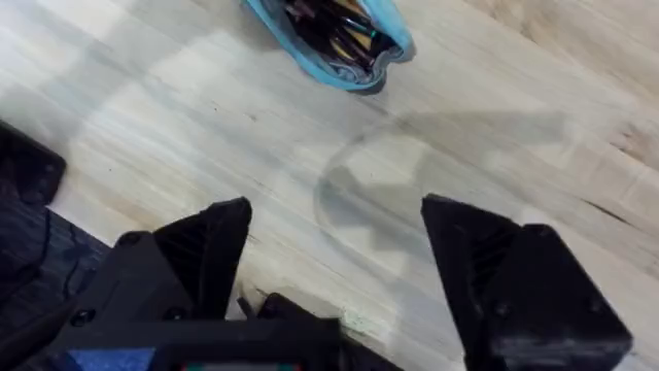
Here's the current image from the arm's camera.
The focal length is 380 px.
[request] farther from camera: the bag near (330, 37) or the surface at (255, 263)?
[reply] surface at (255, 263)
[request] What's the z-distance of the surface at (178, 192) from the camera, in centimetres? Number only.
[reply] 45.1
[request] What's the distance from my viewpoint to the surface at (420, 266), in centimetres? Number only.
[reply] 42.6
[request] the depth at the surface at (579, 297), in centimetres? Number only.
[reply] 10.2
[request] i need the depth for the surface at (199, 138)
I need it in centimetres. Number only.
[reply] 43.6
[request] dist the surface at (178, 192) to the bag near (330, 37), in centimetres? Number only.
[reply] 25.2
